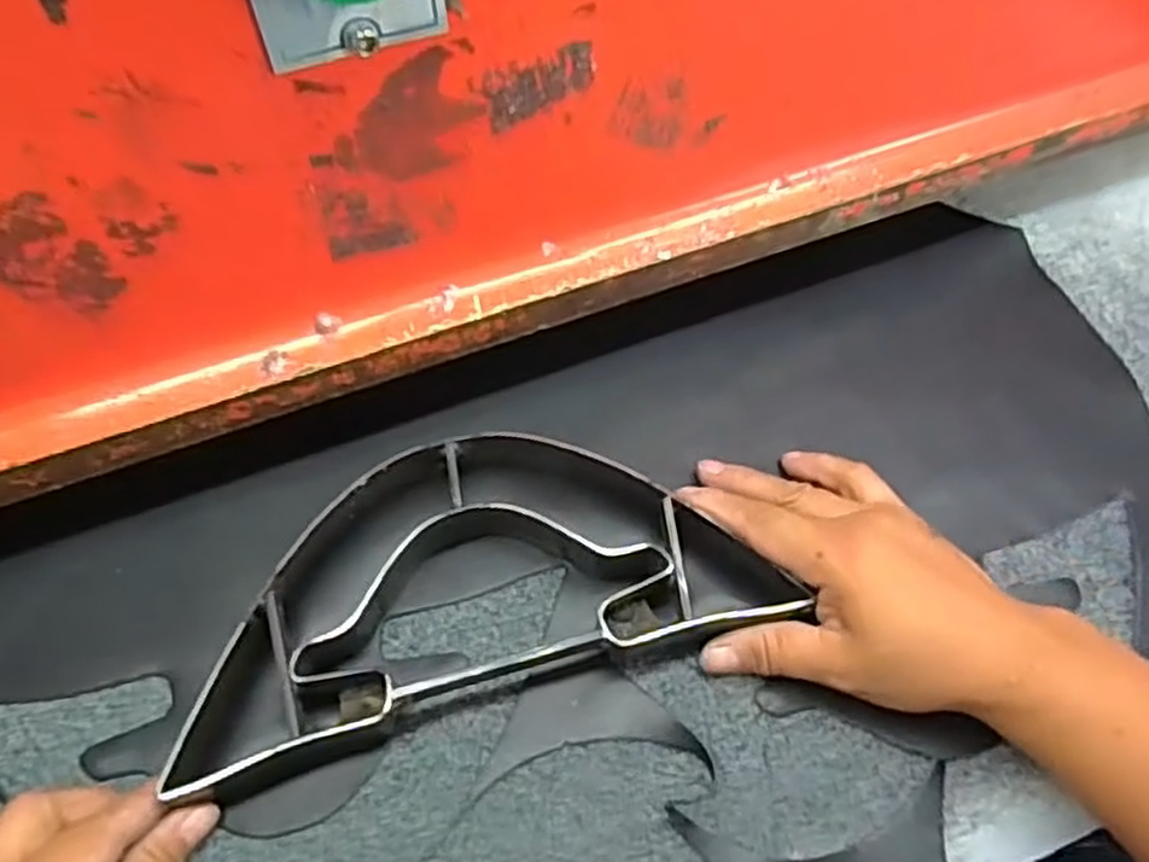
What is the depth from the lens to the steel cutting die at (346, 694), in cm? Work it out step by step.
Edges: (158, 798), (809, 590)
True size parallel to the image plane ≈ 30.4 cm
Apparent size = √((809 − 158)² + (798 − 590)²) = 683 px
Focal length ≈ 870 px
Distance = focal length × true size / apparent size = 870 × 30.4 / 683 = 38.7 cm
